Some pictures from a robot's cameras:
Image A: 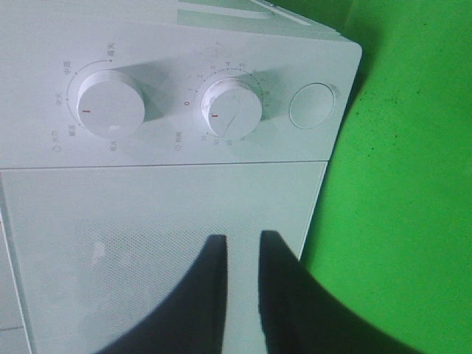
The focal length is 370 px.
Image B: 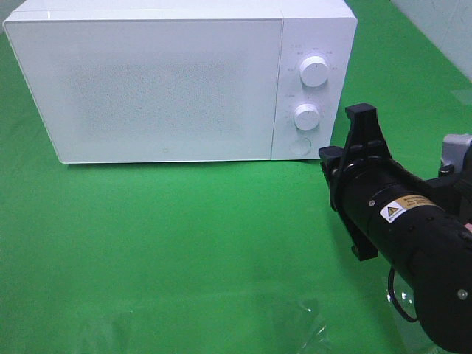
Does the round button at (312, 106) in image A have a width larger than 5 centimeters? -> no
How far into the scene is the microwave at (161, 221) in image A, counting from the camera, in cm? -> 28.7 centimeters
